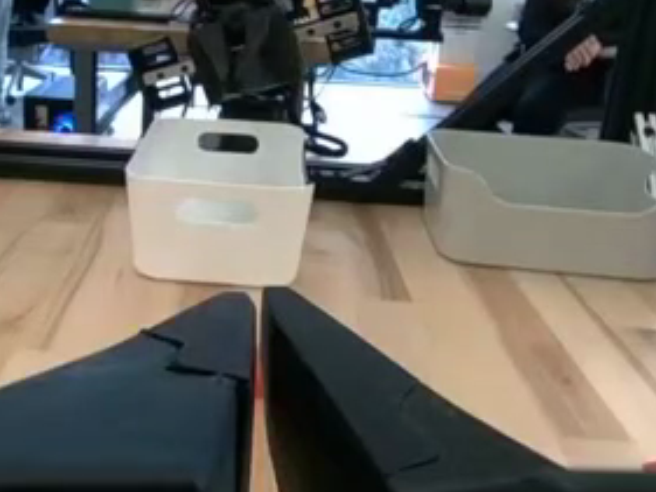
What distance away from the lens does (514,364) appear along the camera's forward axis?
0.520m

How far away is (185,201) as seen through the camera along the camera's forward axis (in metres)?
0.540

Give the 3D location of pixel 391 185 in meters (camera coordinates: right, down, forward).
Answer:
(0.059, -0.062, 0.785)

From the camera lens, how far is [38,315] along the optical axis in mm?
491

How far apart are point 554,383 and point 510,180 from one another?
287 mm

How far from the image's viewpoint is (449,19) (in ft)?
7.643

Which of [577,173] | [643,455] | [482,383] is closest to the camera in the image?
[643,455]

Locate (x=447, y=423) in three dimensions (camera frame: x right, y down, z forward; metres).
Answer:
(0.010, 0.015, 0.071)

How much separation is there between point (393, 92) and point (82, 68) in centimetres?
230.8

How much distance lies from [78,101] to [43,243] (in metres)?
1.567

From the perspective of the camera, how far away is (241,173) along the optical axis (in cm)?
69.6

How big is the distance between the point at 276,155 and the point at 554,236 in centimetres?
24.1

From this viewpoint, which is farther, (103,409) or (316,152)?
(316,152)

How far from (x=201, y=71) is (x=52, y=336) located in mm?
237

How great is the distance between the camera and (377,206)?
777 millimetres

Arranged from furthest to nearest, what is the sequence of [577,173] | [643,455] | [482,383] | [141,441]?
[577,173]
[482,383]
[643,455]
[141,441]

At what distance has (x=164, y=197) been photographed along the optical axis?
1.764ft

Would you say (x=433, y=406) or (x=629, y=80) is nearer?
(x=433, y=406)

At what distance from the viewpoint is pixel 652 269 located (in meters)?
0.675

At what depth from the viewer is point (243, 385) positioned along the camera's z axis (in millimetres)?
78

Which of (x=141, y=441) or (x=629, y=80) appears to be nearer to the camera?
(x=141, y=441)

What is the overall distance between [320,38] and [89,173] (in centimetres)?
29.6

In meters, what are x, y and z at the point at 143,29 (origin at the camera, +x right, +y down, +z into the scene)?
(-0.494, -0.582, 1.942)
